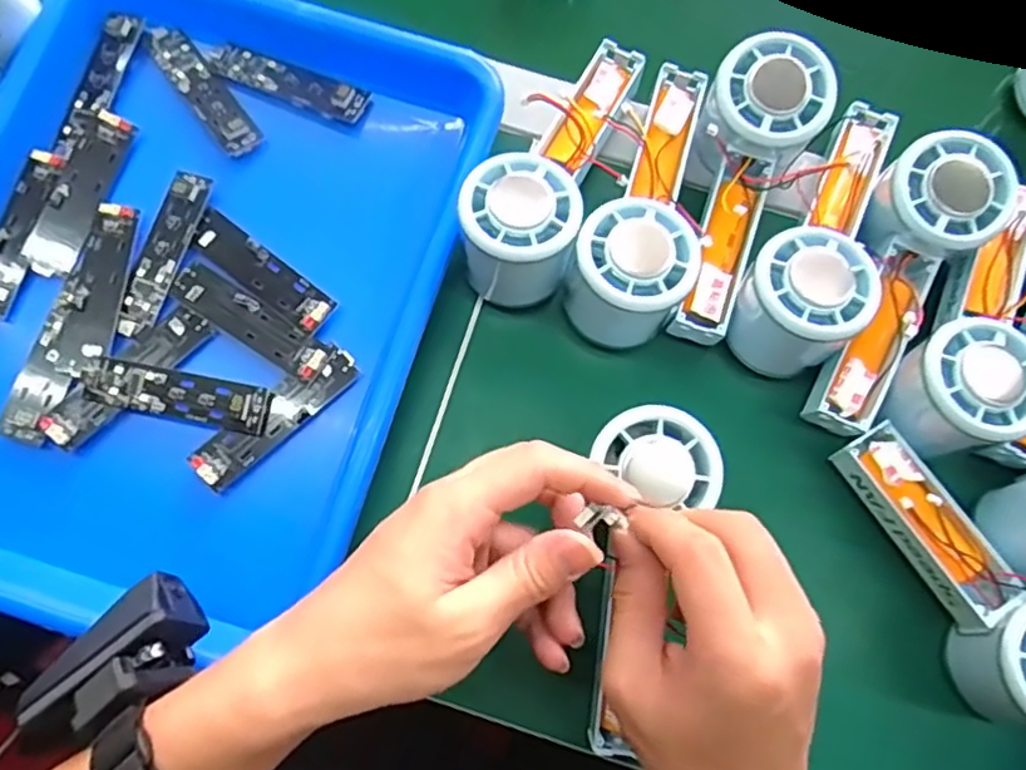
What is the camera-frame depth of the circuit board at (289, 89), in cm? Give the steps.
Opposite edges: (208, 56), (366, 111)
Actual size across the view ≈ 9.3 cm
Size in the image = √((366 - 208)² + (111 - 56)²) = 167 px
Focal length ≈ 740 px
Depth = focal length · actual size / size in the image = 740 · 9.3 / 167 = 41.2 cm
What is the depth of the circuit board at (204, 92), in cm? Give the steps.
Opposite edges: (152, 28), (252, 151)
Actual size across the view ≈ 8.8 cm
Size in the image = √((252 - 152)² + (151 - 28)²) = 159 px
Depth = focal length · actual size / size in the image = 740 · 8.8 / 159 = 41.0 cm
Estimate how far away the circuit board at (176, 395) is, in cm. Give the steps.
Opposite edges: (80, 376), (269, 413)
Actual size across the view ≈ 9.5 cm
Size in the image = √((269 - 80)² + (413 - 376)²) = 193 px
Depth = focal length · actual size / size in the image = 740 · 9.5 / 193 = 36.4 cm
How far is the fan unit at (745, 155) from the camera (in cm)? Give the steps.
Opposite edges: (810, 41), (666, 332)
Actual size across the view ≈ 16.6 cm
Size in the image = √((810 - 666)² + (332 - 41)²) = 325 px
Depth = focal length · actual size / size in the image = 740 · 16.6 / 325 = 37.8 cm
